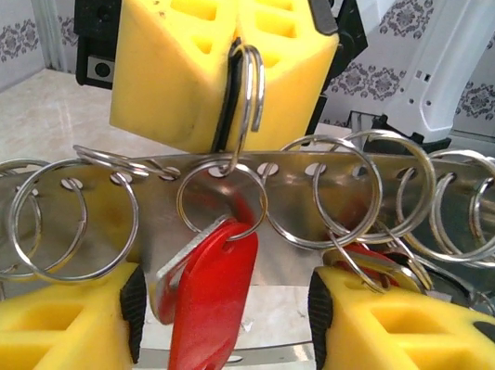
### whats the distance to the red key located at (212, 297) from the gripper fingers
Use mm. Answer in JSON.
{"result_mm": 14}

